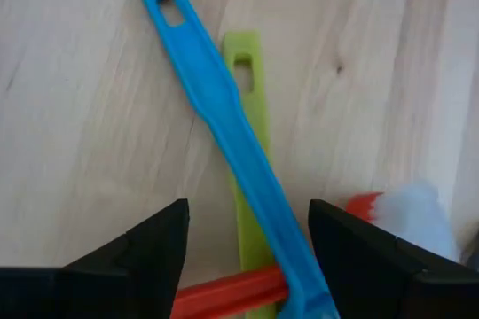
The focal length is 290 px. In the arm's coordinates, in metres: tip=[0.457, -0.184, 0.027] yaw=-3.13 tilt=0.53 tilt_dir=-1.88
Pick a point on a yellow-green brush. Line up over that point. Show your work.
Yellow-green brush: pixel (252, 234)
Where the gripper would land: (226, 211)
Offset right in the picture: about 0.010 m
Offset up in the picture: about -0.010 m
Picture right, in the arm's axes = (cos(yaw), sin(yaw)) = (cos(-3.13), sin(-3.13)) = (-1.000, -0.012)
Picture up, in the arm's axes = (-sin(yaw), cos(yaw)) = (0.012, -1.000)
Move = offset right * picture right + offset up * picture up = 0.010 * (-1.000, -0.012) + (-0.010) * (0.012, -1.000) = (-0.010, 0.010) m
New position = tip + move = (0.457, -0.184) + (-0.010, 0.010) = (0.447, -0.174) m
Distance to move = sqrt((-0.010)^2 + 0.010^2) = 0.014 m
Already lined up (within 0.02 m)? 0.014 < 0.02, so yes
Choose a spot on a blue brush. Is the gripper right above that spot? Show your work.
Blue brush: pixel (229, 133)
Where the gripper would land: (226, 211)
Offset right in the picture: about -0.001 m
Offset up in the picture: about 0.035 m
Picture right, in the arm's axes = (cos(yaw), sin(yaw)) = (cos(-3.13), sin(-3.13)) = (-1.000, -0.012)
Picture up, in the arm's axes = (-sin(yaw), cos(yaw)) = (0.012, -1.000)
Move = offset right * picture right + offset up * picture up = -0.001 * (-1.000, -0.012) + 0.035 * (0.012, -1.000) = (0.001, -0.035) m
New position = tip + move = (0.457, -0.184) + (0.001, -0.035) = (0.458, -0.219) m
Distance to move = sqrt(0.001^2 + (-0.035)^2) = 0.035 m
Lined up (within 0.02 m)? 0.035 >= 0.02, so no
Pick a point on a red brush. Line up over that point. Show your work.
Red brush: pixel (224, 292)
Where the gripper would land: (226, 211)
Offset right in the picture: about -0.004 m
Offset up in the picture: about -0.032 m
Picture right, in the arm's axes = (cos(yaw), sin(yaw)) = (cos(-3.13), sin(-3.13)) = (-1.000, -0.012)
Picture up, in the arm's axes = (-sin(yaw), cos(yaw)) = (0.012, -1.000)
Move = offset right * picture right + offset up * picture up = -0.004 * (-1.000, -0.012) + (-0.032) * (0.012, -1.000) = (0.004, 0.032) m
New position = tip + move = (0.457, -0.184) + (0.004, 0.032) = (0.461, -0.152) m
Distance to move = sqrt(0.004^2 + 0.032^2) = 0.032 m
Already lined up (within 0.02 m)? 0.032 >= 0.02, so no
